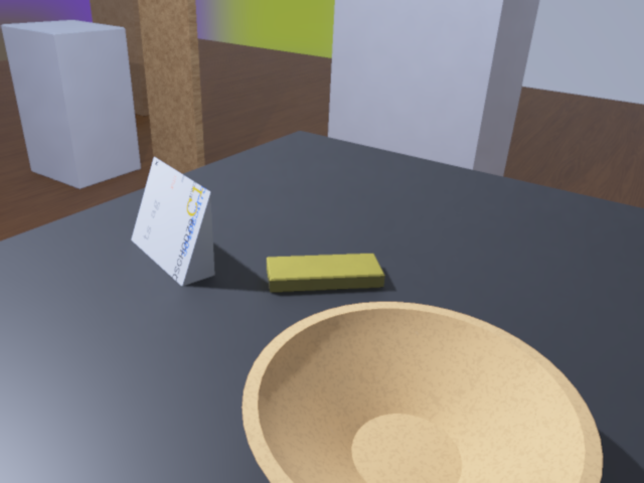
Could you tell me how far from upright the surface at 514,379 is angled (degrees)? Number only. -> 49
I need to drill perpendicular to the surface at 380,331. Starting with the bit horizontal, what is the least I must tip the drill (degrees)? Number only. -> 48
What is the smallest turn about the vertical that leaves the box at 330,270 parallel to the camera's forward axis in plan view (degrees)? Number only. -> 80
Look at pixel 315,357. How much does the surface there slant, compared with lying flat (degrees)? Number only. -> 40
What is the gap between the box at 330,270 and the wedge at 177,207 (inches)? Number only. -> 1.2
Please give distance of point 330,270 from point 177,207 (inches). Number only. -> 3.7
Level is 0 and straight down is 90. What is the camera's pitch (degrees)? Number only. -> 27
